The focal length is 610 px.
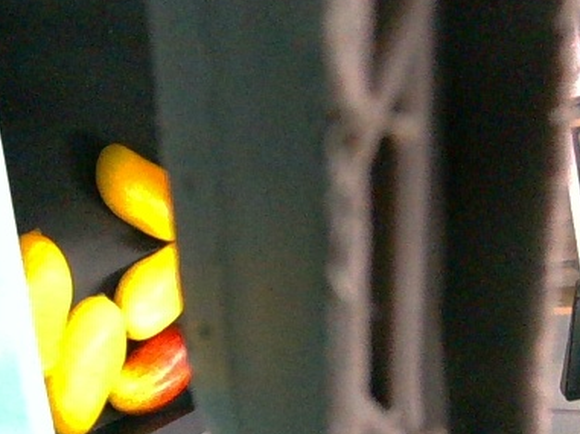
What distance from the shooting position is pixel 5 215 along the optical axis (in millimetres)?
200

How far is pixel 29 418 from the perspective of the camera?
0.216 metres

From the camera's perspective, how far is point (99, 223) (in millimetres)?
477

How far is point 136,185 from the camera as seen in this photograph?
0.468 metres

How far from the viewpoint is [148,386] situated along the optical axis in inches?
17.83

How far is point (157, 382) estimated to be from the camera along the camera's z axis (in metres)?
0.457

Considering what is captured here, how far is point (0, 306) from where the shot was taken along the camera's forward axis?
20.7 cm

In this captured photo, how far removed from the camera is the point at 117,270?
1.584 ft
